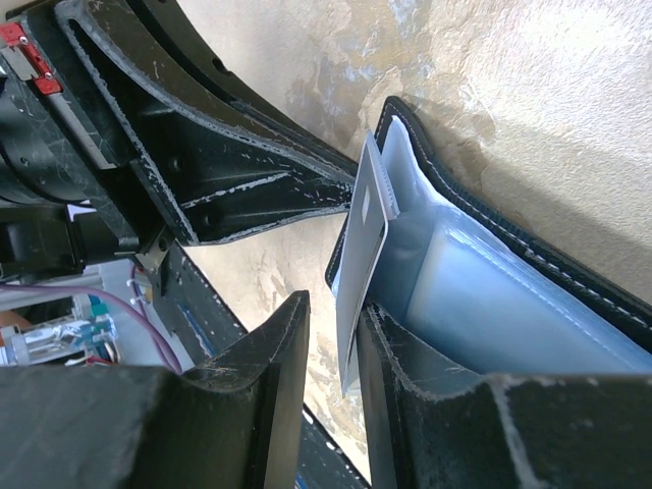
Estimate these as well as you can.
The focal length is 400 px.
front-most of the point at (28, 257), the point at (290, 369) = the point at (290, 369)
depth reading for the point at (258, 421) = 0.06 m
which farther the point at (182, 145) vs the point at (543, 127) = the point at (182, 145)
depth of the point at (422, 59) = 0.15 m
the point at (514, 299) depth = 0.12 m
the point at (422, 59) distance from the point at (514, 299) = 0.10 m
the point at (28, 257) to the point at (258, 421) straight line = 0.44 m
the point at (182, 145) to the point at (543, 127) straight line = 0.13 m
